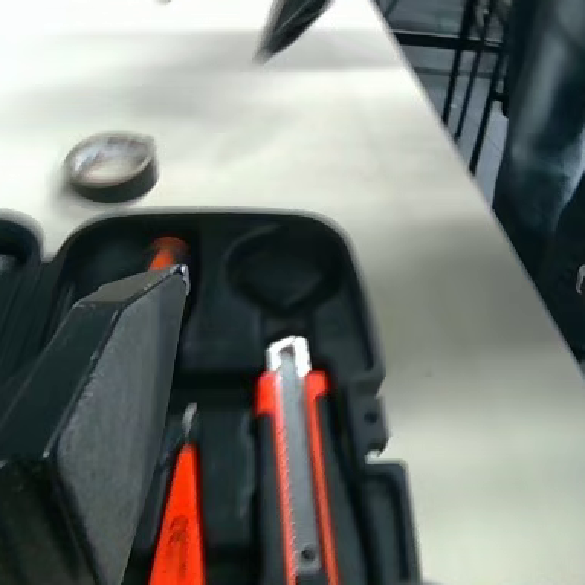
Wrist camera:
Q1. How wide is the dark tape roll at (112, 167) from the gripper's point of view? A rough figure will do.
A1. My estimate is 5 centimeters.

